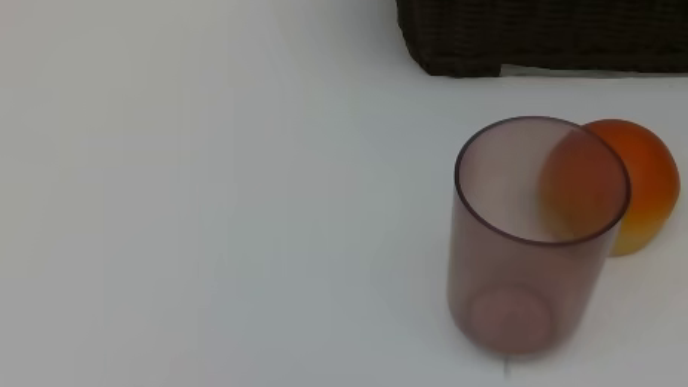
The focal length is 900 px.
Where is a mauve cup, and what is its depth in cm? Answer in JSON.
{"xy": [543, 191], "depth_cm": 40.7}
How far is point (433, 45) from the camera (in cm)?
50.9
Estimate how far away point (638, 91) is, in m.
0.53
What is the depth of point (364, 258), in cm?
46.3
